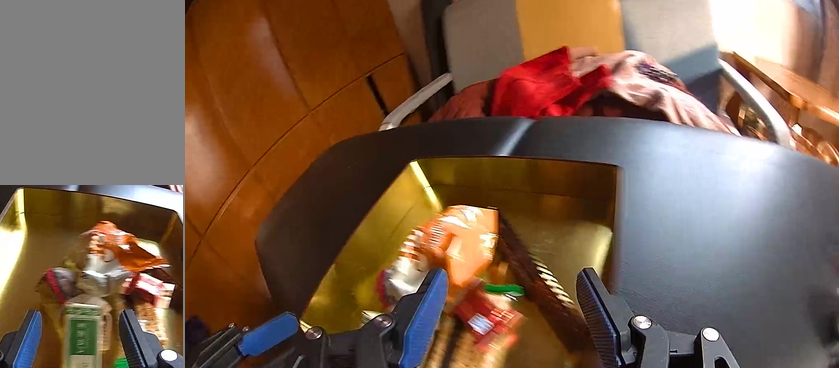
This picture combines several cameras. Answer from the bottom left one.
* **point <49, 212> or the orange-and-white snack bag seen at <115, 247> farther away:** Point <49, 212>.
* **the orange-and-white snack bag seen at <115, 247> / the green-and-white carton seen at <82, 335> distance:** 10cm.
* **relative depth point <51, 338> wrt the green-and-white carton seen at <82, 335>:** 5cm.
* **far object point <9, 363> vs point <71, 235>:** Point <71, 235>.
